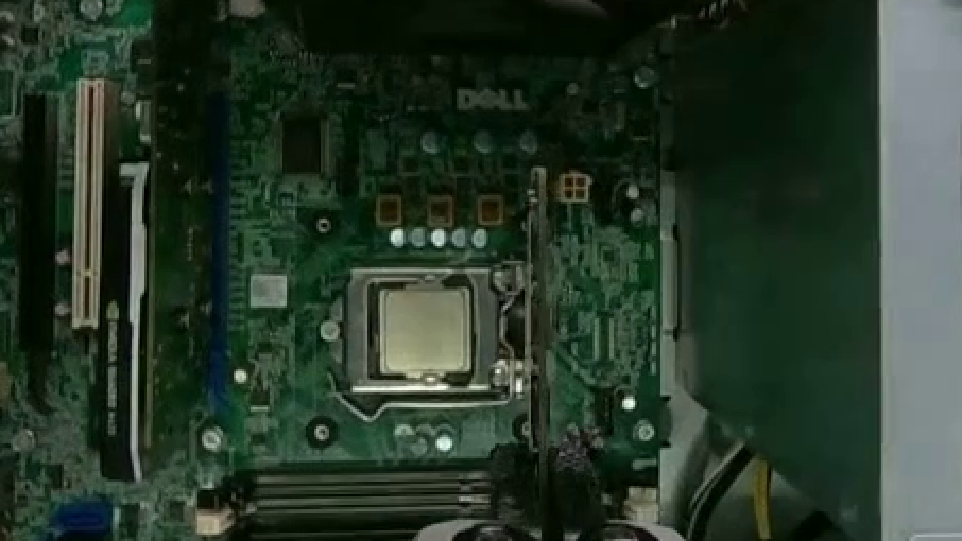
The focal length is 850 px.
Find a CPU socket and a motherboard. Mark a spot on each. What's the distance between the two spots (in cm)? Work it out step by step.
CPU socket: at (421, 327), depth ≈ 30.4 cm
Motherboard: at (300, 281), depth ≈ 30.7 cm
Offset across the image ≈ 4.7 cm
Depth offset = 30.7 - 30.4 = 0.3 cm
Straight-line distance = √(offset across the image² + depth offset²) = √(4.7² + 0.3²) = 4.7 cm
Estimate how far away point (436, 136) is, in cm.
30.6
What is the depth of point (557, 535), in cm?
12.6
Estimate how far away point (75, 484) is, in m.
0.298
